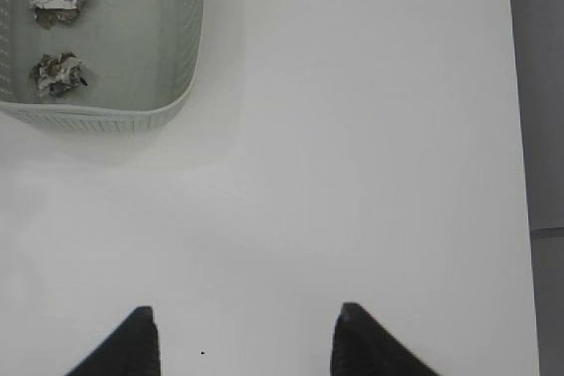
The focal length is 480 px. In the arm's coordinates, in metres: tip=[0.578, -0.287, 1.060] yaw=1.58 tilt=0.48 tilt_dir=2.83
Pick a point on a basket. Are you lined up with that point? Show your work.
Basket: at (135, 44)
Where the gripper would land: (182, 256)
Gap right in the image ≈ -0.036 m
Gap up in the image ≈ 0.175 m
Image right, in the arm's axes = (cos(yaw), sin(yaw)) = (cos(1.58), sin(1.58)) = (-0.009, 1.000)
Image up, in the arm's axes = (-sin(yaw), cos(yaw)) = (-1.000, -0.009)
Move = gap right × image right + gap up × image up = -0.036 × (-0.009, 1.000) + 0.175 × (-1.000, -0.009) = (-0.175, -0.038) m
New position = tip + move = (0.578, -0.287) + (-0.175, -0.038) = (0.403, -0.325) m
Distance to move = √((-0.175)² + (-0.038)²) = 0.179 m
Lined up (within 0.02 m)? 0.179 ≥ 0.02, so no
